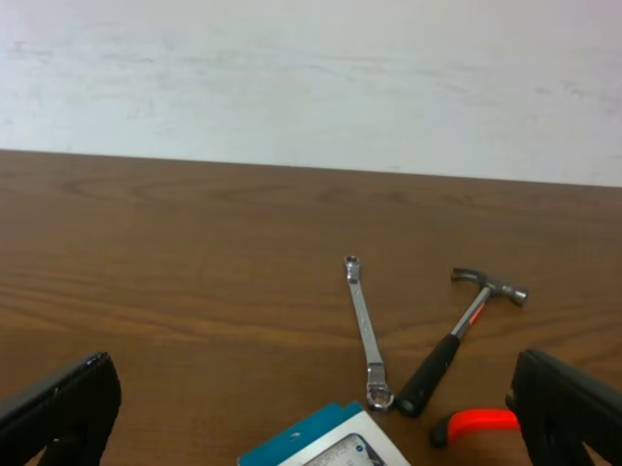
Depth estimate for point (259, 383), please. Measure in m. 0.295
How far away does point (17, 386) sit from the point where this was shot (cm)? 28.2
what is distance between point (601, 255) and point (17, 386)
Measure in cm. 55.2
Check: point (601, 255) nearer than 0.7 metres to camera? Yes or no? Yes.
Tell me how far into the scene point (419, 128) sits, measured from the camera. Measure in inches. 22.9
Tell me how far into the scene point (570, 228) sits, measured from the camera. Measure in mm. 505
